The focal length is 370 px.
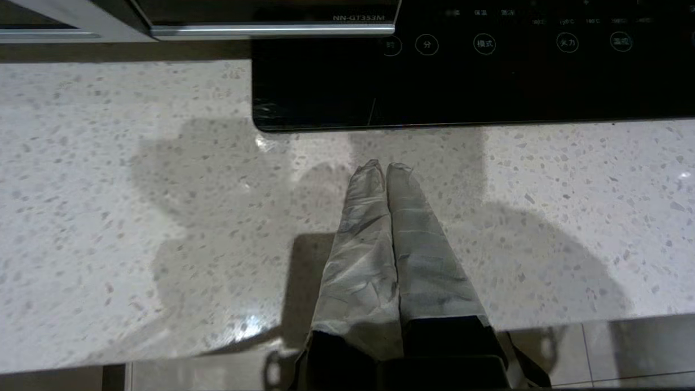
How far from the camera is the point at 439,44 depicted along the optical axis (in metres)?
0.20

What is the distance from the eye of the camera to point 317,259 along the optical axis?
0.18 metres

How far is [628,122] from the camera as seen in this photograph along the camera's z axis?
199mm

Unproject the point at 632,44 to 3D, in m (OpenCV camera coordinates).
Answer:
(0.159, -0.084, 0.204)

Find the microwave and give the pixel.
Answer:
(269,15)

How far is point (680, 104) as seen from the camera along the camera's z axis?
20.0 cm

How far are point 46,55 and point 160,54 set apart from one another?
55 millimetres

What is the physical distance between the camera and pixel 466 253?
17.9 centimetres

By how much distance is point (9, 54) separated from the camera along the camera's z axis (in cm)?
18.1

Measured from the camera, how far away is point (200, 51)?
19.0 cm

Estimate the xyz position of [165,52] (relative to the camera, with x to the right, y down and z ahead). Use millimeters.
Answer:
(-93, -73, 187)

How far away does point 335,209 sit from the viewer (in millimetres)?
180
